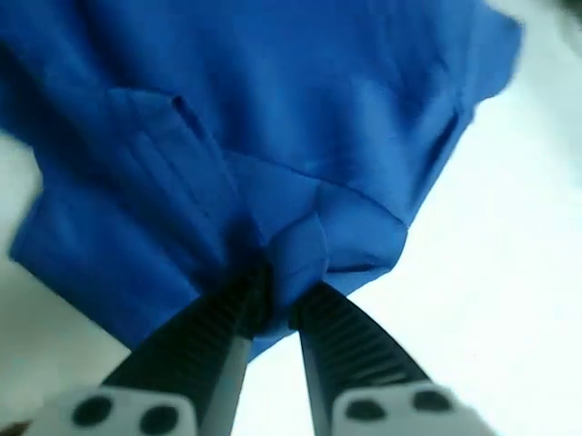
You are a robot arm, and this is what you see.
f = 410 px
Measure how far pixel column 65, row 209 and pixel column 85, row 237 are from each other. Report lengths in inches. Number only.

0.5

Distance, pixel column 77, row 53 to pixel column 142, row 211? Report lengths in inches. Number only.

2.5

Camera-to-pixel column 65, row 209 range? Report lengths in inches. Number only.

6.4

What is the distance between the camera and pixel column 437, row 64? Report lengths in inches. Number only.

6.8

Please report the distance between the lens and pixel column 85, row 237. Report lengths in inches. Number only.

6.5

